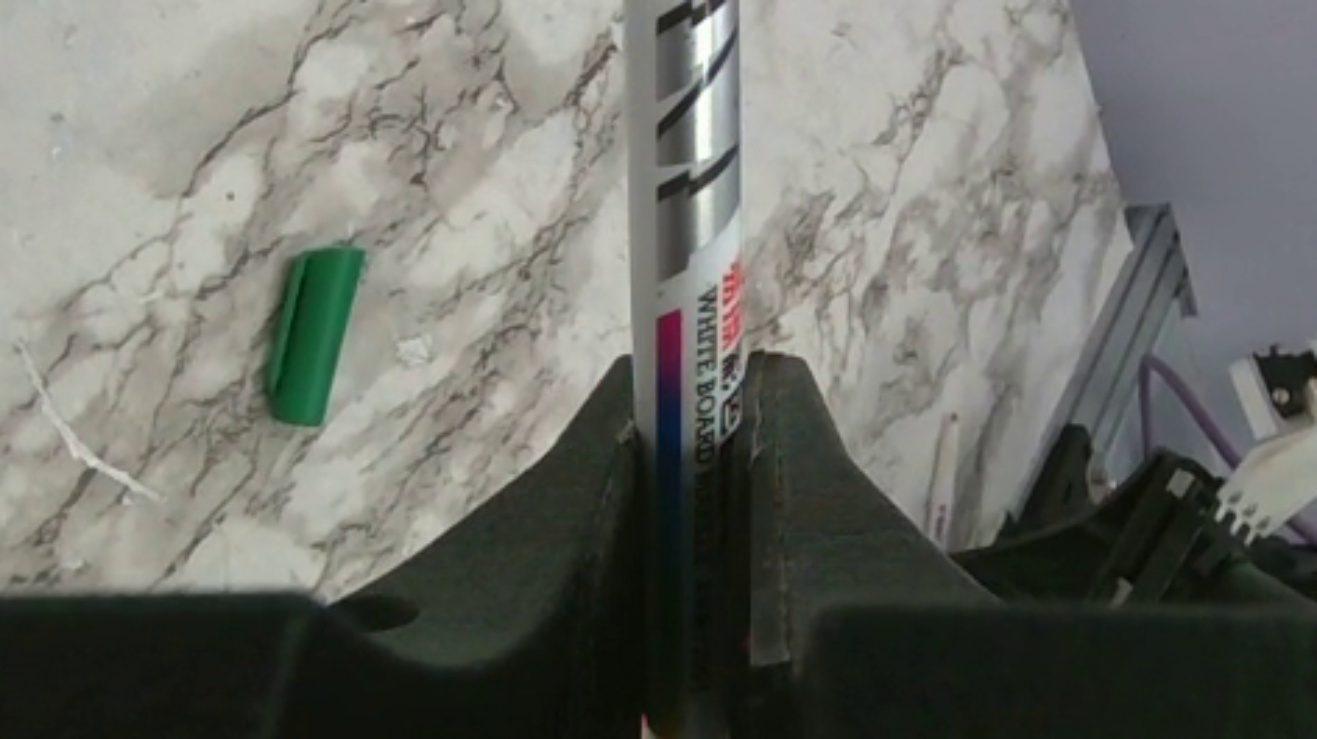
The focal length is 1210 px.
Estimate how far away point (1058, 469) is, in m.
0.632
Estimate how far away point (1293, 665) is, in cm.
3.3
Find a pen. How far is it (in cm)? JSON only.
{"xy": [682, 4], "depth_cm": 9.9}
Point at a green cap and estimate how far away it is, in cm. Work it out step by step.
Pixel: (322, 283)
Edges: (286, 422), (332, 247)
Apparent span = √((332 − 286)² + (422 − 247)²) = 181 px
Real span ≈ 4.0 cm
Depth = focal length × real span / apparent span = 1210 × 4.0 / 181 = 26.7 cm
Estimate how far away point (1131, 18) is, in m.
0.735
